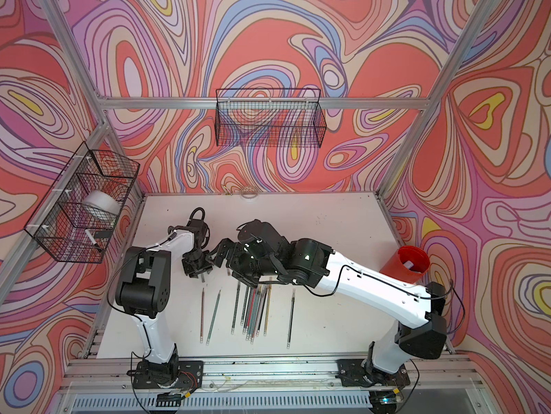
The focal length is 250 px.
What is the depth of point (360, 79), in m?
0.865
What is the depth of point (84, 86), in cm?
83.7
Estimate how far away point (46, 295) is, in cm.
70.1
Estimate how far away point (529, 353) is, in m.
0.608
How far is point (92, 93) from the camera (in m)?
0.858
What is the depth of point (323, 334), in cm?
83.3
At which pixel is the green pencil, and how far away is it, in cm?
(208, 335), 82.2 cm
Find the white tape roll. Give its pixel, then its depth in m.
(102, 200), 0.752 m
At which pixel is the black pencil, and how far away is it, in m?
(290, 335), 0.822 m
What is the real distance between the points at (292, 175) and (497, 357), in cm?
90.2
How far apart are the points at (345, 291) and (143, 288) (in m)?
0.394
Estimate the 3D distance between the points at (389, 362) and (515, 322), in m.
0.353
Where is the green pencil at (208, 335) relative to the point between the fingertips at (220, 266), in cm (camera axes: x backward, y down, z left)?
-16.9, 25.6, 5.7
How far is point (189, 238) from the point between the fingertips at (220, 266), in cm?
12.2
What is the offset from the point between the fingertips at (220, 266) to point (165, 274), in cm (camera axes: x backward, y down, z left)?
13.1, -0.9, 9.9
